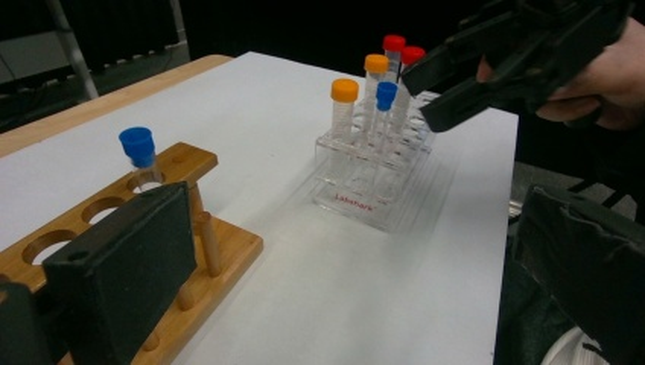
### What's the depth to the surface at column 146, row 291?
About 7.0 cm from the camera.

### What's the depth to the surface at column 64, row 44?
About 147.2 cm from the camera.

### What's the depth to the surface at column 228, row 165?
About 36.7 cm from the camera.

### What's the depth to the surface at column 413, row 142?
About 29.4 cm from the camera.

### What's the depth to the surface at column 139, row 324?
About 6.7 cm from the camera.

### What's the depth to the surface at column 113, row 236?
About 6.2 cm from the camera.

